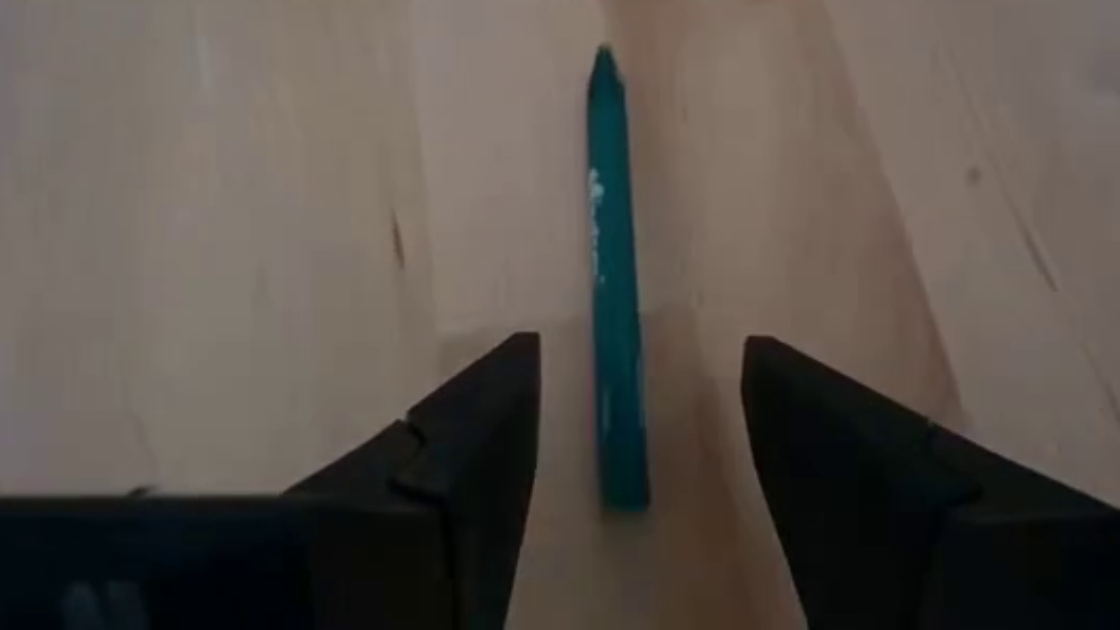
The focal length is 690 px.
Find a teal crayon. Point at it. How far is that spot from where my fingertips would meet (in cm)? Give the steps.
Where the fingertips would meet: at (655, 376), depth: about 11.0 cm
Teal crayon: at (613, 271), depth: about 12.9 cm
Ahead = object depth - fingertip depth = 12.9 - 11.0 = 1.9 cm
Right of the fingertips: about -0.6 cm
Down from the fingertips: about -1.6 cm
Total distance = sqrt(ahead^2 + right^2 + down^2) = sqrt(1.9^2 + (-0.6)^2 + (-1.6)^2) = 2.6 cm
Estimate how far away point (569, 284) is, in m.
0.13
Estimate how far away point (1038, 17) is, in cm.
16.8
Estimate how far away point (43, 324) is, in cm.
12.2
